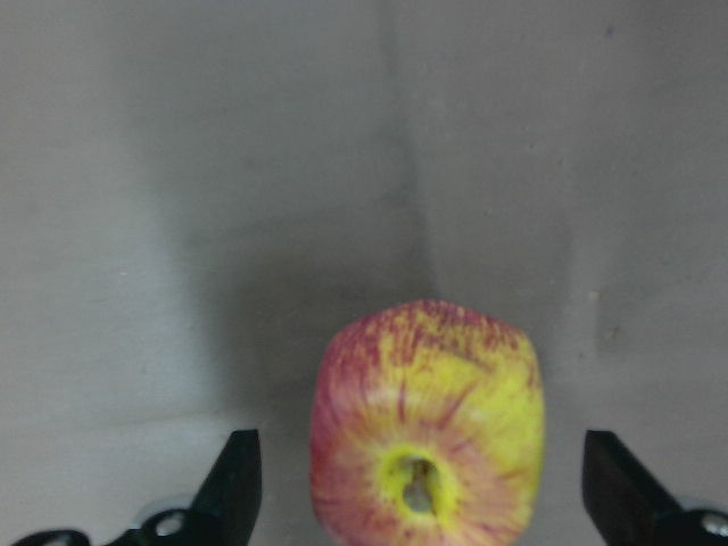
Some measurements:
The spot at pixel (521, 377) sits 12.2 cm from the camera.
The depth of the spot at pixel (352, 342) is 13.3 cm.
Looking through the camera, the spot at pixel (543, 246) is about 16.6 cm away.
